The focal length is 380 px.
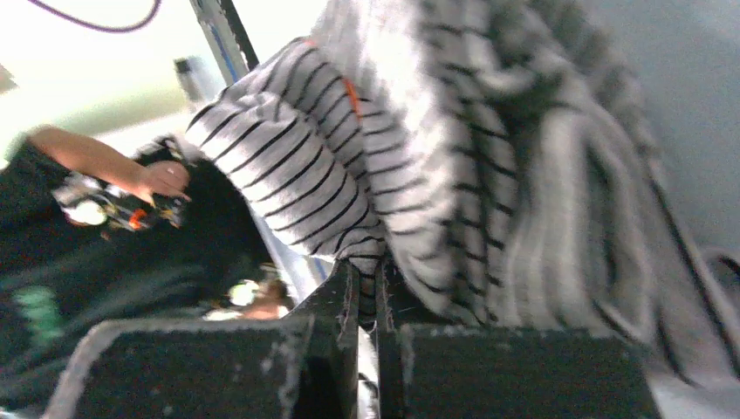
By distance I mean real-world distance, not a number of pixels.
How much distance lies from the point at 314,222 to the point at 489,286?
58 mm

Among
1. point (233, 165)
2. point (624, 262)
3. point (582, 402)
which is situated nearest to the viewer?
point (582, 402)

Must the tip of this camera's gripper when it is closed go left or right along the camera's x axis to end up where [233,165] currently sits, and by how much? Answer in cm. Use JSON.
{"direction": "left", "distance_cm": 4.1}

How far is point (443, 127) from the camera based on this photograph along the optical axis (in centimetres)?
7.1

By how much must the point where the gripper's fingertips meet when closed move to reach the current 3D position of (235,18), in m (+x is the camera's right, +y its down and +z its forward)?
(-0.101, -0.159, 0.125)

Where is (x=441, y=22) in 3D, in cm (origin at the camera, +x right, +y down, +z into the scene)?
(1.3, -3.4, 6.8)

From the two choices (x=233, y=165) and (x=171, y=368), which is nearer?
(x=171, y=368)

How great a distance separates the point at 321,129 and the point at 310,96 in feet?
0.037

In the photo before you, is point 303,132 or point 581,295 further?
point 303,132

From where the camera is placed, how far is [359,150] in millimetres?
118

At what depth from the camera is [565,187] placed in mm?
61

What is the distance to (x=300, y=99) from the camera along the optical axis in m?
0.121

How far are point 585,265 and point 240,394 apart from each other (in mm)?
56

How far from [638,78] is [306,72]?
0.091m

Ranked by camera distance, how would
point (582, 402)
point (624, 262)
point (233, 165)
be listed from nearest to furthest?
point (582, 402)
point (624, 262)
point (233, 165)

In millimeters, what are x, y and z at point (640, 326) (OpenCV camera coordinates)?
(43, 19, 60)

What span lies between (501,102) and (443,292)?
41 millimetres

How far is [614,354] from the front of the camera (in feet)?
0.107

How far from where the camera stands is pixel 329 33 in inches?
4.30

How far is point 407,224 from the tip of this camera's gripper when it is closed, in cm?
6.3

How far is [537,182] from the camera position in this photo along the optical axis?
0.216 ft

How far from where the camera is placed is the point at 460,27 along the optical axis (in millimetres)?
67

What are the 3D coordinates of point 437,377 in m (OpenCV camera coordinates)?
(0.005, 0.014, 0.032)

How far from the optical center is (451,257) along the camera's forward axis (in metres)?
0.080

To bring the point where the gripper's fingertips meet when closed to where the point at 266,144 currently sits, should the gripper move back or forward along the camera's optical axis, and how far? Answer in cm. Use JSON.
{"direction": "back", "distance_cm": 4.0}

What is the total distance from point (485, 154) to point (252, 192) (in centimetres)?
7.2

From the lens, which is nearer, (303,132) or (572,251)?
(572,251)
